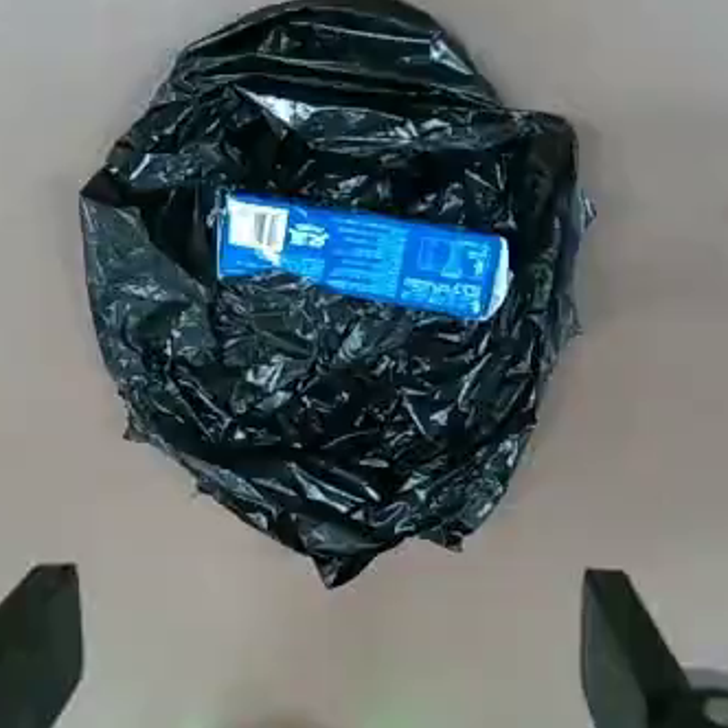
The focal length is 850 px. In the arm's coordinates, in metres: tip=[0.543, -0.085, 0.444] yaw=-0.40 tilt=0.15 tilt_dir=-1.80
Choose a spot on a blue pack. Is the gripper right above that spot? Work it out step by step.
Blue pack: at (424, 266)
Where the gripper would land: (360, 218)
Offset right in the picture ~ 0.040 m
Offset up in the picture ~ -0.032 m
Picture right, in the arm's axes = (cos(yaw), sin(yaw)) = (cos(-0.40), sin(-0.40)) = (0.921, -0.389)
Picture up, in the arm's axes = (-sin(yaw), cos(yaw)) = (0.389, 0.921)
Move = offset right * picture right + offset up * picture up = 0.040 * (0.921, -0.389) + (-0.032) * (0.389, 0.921) = (0.024, -0.045) m
Target = tip + move = (0.543, -0.085) + (0.024, -0.045) = (0.567, -0.130) m
Distance to move = sqrt(0.024**2 + (-0.045)**2) = 0.051 m
Lined up (within 0.02 m)? 0.051 >= 0.02, so no
